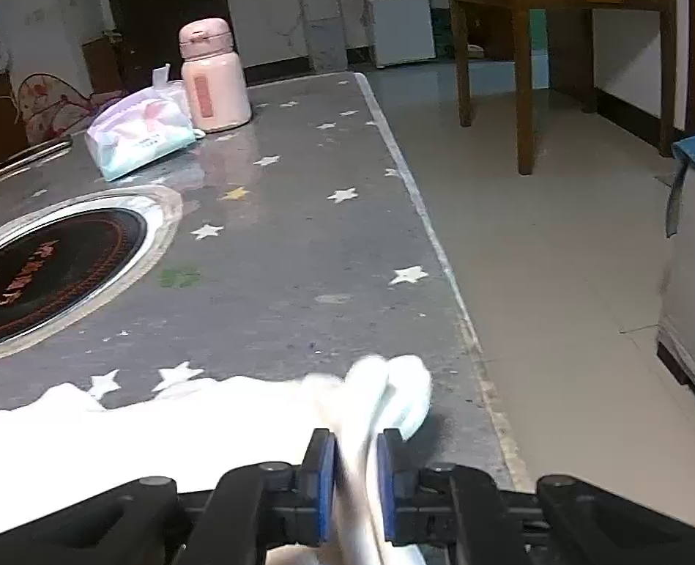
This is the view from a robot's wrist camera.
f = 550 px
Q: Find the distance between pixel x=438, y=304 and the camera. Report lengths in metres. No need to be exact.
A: Somewhere near 0.30 m.
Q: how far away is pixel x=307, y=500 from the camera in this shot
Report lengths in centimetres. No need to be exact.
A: I'd estimate 9 cm.
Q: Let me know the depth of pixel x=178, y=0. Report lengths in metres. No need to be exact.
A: 4.16 m.
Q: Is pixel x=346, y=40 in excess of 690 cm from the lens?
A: nope
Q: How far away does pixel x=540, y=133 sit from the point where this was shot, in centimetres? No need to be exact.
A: 250 cm, roughly.
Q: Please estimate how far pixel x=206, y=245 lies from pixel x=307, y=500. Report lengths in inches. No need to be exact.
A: I get 13 in.
